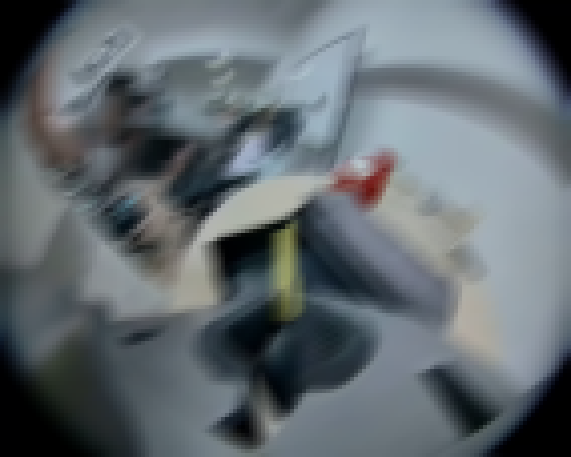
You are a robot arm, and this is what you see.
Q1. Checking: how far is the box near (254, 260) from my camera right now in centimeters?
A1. About 20 centimetres from the camera.

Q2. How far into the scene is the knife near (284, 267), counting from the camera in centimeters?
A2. 13 centimetres or so.

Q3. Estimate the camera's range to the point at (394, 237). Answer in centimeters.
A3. Close to 17 centimetres.

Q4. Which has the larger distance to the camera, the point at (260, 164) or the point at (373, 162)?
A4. Farther: the point at (260, 164)

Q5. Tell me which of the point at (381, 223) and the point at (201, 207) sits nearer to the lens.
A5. Closer: the point at (381, 223)

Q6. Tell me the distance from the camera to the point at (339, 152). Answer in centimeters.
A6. Approximately 111 centimetres.

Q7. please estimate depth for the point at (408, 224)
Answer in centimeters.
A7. Looks like 27 centimetres.

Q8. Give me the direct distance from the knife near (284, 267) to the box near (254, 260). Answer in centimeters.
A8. Close to 9 centimetres.

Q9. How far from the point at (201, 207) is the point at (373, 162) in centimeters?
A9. About 140 centimetres apart.

